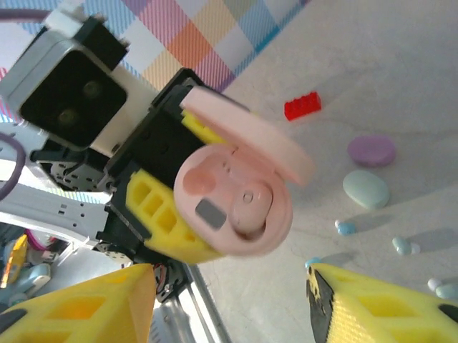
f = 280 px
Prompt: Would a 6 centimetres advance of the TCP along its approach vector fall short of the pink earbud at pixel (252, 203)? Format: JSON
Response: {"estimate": false}

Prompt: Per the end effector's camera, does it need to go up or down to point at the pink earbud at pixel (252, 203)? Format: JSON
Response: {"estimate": "up"}

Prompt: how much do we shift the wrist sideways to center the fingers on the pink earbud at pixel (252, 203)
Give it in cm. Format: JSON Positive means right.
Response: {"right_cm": 0.9}

